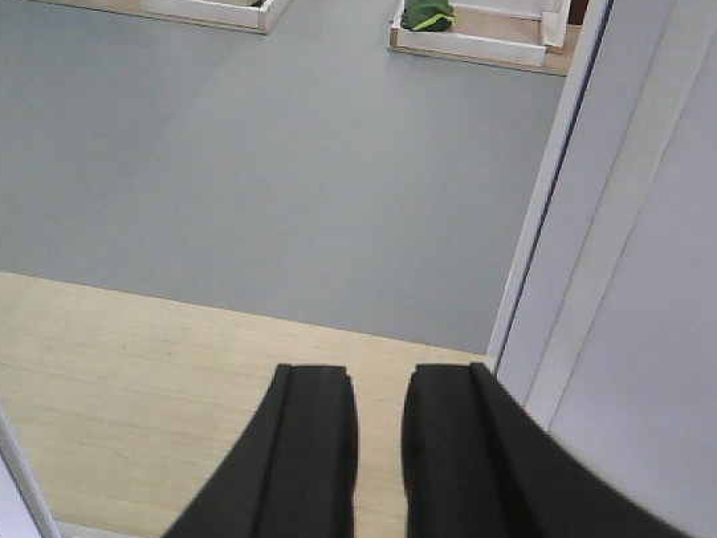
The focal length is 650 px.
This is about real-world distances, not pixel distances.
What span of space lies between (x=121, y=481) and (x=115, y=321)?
38.3cm

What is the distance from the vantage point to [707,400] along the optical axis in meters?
0.57

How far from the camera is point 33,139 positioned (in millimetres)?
1971

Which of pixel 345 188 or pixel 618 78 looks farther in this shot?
pixel 345 188

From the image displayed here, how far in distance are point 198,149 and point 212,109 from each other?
242 mm

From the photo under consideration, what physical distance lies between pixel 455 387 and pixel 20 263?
1679 mm

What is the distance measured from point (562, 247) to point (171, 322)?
110.7cm

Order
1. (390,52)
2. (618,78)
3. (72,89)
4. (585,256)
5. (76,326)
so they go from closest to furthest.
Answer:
(618,78)
(585,256)
(76,326)
(72,89)
(390,52)

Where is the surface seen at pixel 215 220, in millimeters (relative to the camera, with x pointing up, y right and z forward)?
(128, -374, 1745)

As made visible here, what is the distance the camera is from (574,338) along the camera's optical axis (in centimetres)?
55.4

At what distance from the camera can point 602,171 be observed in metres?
0.45

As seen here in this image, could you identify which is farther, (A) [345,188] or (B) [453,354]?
(A) [345,188]

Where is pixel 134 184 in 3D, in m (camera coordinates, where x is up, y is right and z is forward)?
(0.232, -0.612, 1.833)

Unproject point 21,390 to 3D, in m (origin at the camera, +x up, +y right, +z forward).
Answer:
(-0.228, -0.635, 1.301)

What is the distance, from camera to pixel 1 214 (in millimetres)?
1709

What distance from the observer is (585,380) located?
0.58 m

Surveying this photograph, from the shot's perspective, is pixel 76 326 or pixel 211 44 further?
pixel 211 44

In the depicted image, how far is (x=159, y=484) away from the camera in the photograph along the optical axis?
1.17 m

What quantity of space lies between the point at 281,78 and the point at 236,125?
35.6 cm

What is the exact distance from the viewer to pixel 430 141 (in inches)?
83.18

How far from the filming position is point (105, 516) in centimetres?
112.4

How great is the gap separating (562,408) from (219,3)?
2.49 metres

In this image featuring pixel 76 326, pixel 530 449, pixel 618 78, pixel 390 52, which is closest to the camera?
pixel 530 449
